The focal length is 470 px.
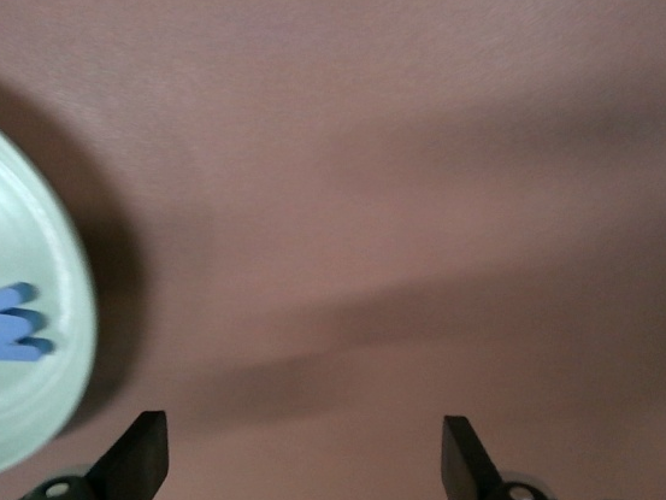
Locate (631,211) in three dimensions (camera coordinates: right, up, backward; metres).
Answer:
(0.141, 0.018, -0.218)

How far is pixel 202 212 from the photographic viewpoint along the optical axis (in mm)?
216

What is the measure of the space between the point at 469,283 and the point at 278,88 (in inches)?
4.98

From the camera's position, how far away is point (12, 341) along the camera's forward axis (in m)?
0.220

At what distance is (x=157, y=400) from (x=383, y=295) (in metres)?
0.130

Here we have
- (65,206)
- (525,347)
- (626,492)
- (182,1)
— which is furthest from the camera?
(626,492)

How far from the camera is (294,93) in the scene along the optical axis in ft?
0.665

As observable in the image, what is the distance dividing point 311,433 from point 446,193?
5.67 inches

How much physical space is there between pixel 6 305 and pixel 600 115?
0.929 ft

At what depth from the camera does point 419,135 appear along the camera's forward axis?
0.208 m

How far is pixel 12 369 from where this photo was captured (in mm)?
229

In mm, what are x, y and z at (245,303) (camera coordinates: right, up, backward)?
(-43, -26, -228)

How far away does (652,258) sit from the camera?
0.737 feet

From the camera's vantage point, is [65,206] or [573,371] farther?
[573,371]

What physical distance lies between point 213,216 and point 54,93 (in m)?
0.084

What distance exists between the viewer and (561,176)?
0.214 m

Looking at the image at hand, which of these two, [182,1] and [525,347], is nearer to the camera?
[182,1]

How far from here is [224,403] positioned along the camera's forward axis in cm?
24.3

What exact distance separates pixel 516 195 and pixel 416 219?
47 millimetres

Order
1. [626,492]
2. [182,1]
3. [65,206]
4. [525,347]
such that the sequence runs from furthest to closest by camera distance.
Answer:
[626,492] → [525,347] → [65,206] → [182,1]

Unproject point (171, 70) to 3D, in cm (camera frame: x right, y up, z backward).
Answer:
(-6.9, 7.6, -19.9)

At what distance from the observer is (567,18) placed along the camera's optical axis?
196mm

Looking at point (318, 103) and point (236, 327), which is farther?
point (236, 327)
